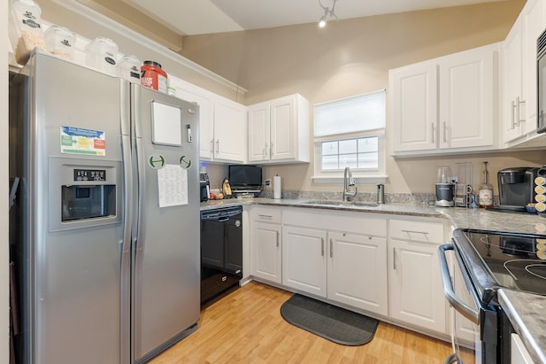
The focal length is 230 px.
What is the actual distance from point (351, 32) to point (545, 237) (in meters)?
2.58

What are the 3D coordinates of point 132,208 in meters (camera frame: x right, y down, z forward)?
(-0.86, 0.16, 1.43)

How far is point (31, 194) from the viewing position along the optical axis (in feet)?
3.65

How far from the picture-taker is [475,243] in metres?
0.98

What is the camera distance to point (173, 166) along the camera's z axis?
1679 mm

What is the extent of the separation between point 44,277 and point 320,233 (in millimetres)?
1906

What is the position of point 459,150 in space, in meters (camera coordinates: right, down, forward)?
(1.54, -0.26, 1.93)

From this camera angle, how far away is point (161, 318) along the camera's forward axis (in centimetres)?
161

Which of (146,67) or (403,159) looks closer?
(146,67)

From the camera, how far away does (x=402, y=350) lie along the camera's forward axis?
1.65 meters

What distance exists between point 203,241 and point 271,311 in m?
0.90

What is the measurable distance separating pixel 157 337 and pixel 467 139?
275 centimetres

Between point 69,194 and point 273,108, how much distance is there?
7.40ft

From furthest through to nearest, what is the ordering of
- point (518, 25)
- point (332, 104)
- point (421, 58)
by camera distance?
1. point (332, 104)
2. point (421, 58)
3. point (518, 25)

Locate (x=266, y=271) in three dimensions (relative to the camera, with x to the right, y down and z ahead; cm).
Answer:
(-7, 100, 259)

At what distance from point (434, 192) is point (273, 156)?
1760 millimetres

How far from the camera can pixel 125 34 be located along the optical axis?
2112mm

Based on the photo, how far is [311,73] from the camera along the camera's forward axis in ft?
9.79

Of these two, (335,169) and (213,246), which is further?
(335,169)

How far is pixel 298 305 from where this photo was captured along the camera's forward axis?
2226mm

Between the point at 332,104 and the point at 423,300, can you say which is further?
the point at 332,104

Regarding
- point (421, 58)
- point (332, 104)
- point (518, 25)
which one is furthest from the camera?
point (332, 104)

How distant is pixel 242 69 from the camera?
140 inches
